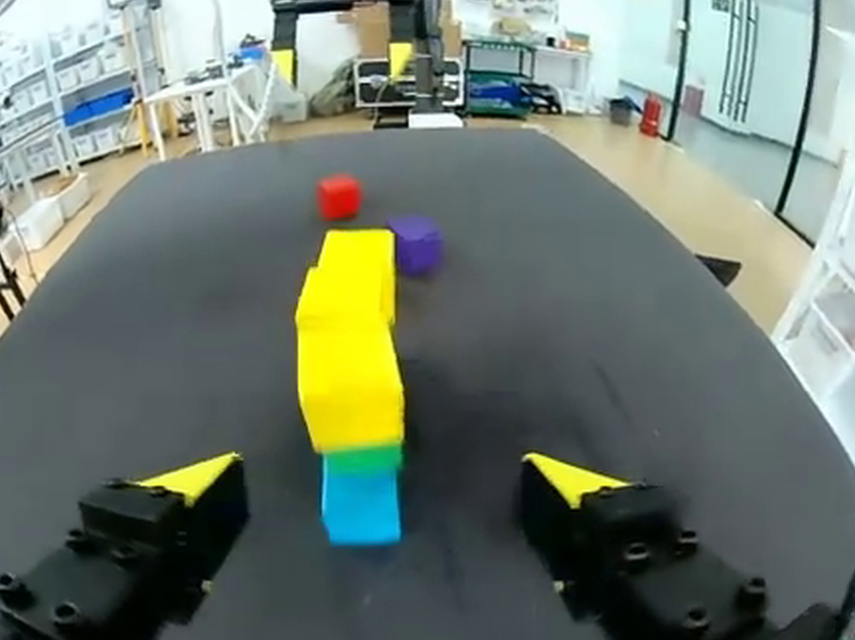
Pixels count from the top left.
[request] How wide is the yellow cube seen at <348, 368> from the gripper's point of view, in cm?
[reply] My estimate is 3.1 centimeters.
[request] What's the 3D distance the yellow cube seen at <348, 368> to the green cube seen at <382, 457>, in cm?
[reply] Approximately 4.6 centimeters.
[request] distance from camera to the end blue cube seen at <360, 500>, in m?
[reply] Estimated at 0.150 meters.
